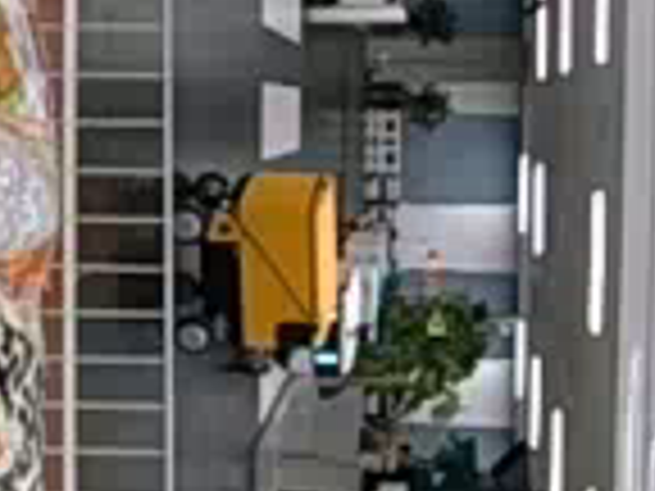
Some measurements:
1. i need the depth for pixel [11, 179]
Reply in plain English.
Pixel [11, 179] sits 42.0 cm from the camera.
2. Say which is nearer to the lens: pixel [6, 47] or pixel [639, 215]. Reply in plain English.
Measured from the camera, the closer of pixel [6, 47] and pixel [639, 215] is pixel [6, 47].
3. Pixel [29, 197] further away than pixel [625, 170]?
no
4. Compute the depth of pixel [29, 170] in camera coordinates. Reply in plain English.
Pixel [29, 170] sits 44.0 cm from the camera.
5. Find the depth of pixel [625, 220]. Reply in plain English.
Relative to the camera, pixel [625, 220] sits at a depth of 52.0 cm.
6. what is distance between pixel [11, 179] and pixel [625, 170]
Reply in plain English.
From pixel [11, 179] to pixel [625, 170] it is 30.6 cm.
